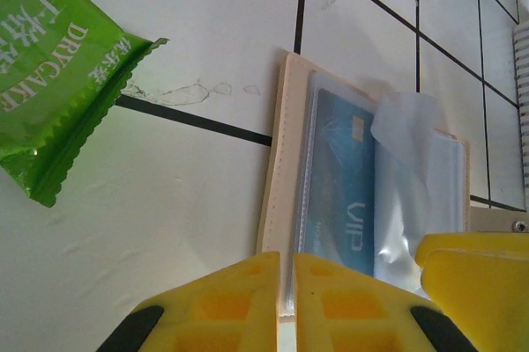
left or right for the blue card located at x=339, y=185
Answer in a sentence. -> I'd say right.
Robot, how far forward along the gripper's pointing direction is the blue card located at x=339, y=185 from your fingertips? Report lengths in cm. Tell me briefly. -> 5.9 cm or so.
